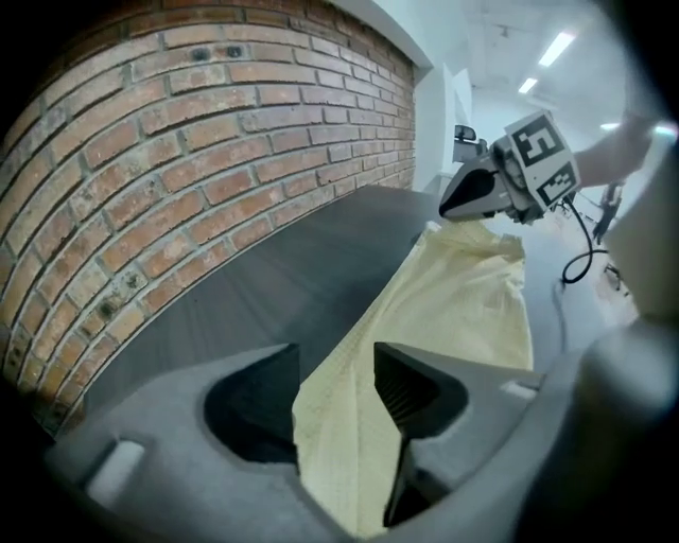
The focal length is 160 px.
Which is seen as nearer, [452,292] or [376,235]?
[452,292]

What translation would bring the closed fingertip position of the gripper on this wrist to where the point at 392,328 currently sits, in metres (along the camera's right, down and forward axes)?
(0.054, 0.018, 0.069)

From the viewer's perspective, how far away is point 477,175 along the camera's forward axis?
165 mm

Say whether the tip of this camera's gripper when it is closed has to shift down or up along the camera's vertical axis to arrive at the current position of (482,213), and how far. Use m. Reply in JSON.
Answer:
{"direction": "up", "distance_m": 0.125}

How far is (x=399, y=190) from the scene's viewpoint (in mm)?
542

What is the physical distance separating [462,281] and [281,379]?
0.261 meters

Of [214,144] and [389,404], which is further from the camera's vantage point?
[214,144]

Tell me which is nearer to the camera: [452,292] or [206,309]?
[452,292]

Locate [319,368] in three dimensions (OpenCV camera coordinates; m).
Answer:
(-0.021, 0.108, 0.156)

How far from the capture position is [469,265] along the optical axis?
0.227 meters

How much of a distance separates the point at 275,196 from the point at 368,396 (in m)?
0.423

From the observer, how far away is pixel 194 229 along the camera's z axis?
25.1 centimetres

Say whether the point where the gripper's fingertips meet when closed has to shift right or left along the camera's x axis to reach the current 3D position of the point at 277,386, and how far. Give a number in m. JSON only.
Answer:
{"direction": "left", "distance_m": 0.039}

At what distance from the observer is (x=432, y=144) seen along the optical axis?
786 mm

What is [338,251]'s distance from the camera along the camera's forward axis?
0.305 metres

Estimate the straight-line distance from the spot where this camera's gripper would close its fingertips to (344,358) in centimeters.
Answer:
6.8

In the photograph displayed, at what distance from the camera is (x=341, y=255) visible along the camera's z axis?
296 mm

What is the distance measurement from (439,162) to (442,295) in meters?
1.083

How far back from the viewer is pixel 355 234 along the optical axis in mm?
341

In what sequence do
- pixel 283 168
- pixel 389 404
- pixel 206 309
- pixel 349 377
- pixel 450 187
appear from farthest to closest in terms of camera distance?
pixel 283 168 > pixel 206 309 > pixel 450 187 > pixel 349 377 > pixel 389 404

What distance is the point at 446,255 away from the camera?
250 millimetres

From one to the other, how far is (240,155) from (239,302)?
29.5cm

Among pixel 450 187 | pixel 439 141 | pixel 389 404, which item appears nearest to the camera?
pixel 389 404

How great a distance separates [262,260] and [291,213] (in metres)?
0.168

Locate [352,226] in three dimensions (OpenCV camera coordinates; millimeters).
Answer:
(31, -99, 370)

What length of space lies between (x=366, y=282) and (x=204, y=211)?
0.338 meters

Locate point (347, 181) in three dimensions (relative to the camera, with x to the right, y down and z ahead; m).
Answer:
(0.029, -0.308, 0.531)
